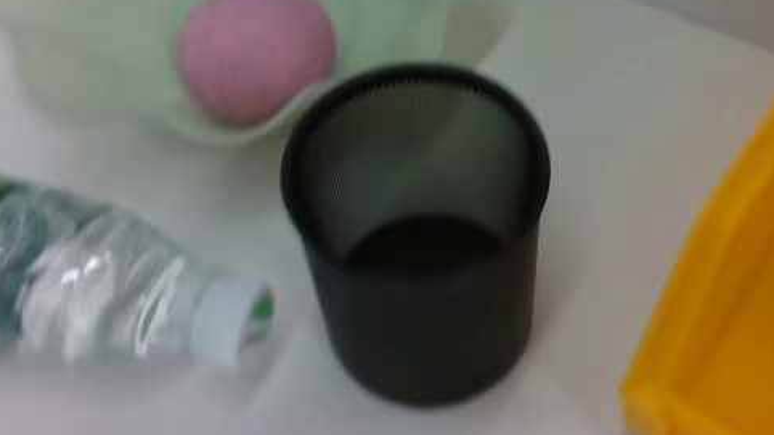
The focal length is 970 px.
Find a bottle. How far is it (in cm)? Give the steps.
Location: (71, 280)
Endpoints: (85, 363), (123, 210)
Size in pixels = sqrt((123 - 85)^2 + (363 - 210)^2) = 158 px
Physical size: about 5.3 cm
Depth = focal length * physical size / size in pixels = 970 * 5.3 / 158 = 32.5 cm
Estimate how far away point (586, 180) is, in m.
0.412
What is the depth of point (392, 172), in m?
0.363
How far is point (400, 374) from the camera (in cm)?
33.0
